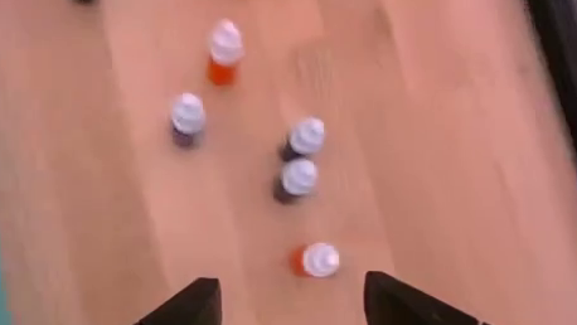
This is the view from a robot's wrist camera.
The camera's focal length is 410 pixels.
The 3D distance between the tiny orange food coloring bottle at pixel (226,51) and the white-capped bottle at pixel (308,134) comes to 6.3 cm.
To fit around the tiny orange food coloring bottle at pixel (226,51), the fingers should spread 1.8 cm.
